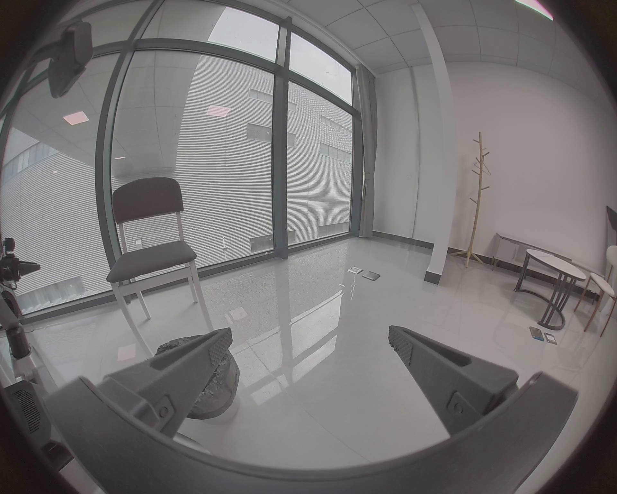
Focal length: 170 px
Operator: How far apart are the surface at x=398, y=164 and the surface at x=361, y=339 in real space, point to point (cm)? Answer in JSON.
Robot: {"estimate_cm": 256}
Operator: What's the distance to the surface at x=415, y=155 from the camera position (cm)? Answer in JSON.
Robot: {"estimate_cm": 202}
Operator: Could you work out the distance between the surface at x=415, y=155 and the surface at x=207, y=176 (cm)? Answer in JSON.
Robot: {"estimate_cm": 269}
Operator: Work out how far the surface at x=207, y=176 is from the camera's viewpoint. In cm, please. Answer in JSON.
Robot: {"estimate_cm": 120}
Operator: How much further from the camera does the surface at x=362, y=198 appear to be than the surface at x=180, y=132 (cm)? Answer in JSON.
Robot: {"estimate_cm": 160}
